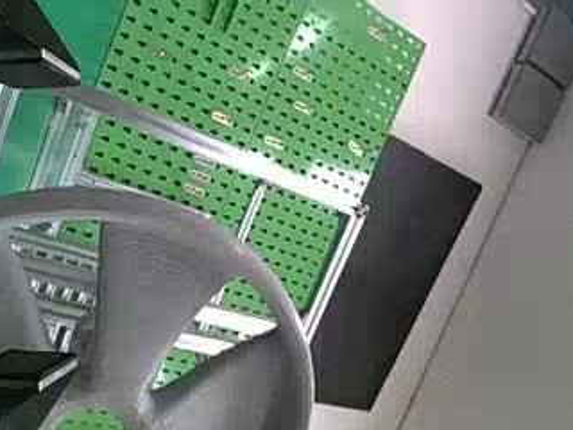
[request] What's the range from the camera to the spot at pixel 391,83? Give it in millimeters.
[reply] 1464 mm.
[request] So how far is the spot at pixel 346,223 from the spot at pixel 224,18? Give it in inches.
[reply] 37.2 in.
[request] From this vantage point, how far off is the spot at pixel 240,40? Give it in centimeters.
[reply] 122.2 cm.
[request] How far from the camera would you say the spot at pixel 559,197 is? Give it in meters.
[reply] 1.828 m.
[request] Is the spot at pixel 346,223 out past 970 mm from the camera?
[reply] No.
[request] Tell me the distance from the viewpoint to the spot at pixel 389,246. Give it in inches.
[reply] 67.4 in.
